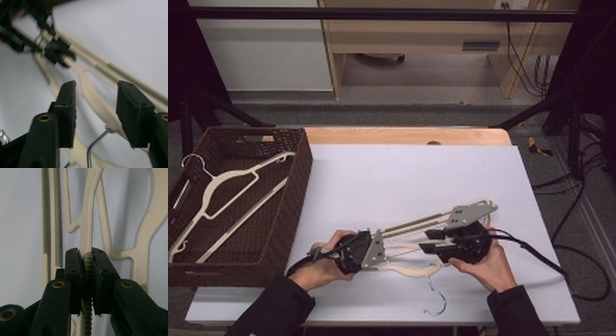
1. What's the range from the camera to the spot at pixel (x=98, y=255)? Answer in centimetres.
9.6
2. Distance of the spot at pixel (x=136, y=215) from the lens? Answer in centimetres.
14.1
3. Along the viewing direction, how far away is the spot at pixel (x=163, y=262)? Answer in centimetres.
12.3
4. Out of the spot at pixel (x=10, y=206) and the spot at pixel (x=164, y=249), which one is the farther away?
spot at pixel (x=10, y=206)
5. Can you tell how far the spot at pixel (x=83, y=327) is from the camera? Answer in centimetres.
8.4
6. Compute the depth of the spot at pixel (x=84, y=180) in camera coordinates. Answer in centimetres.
17.3
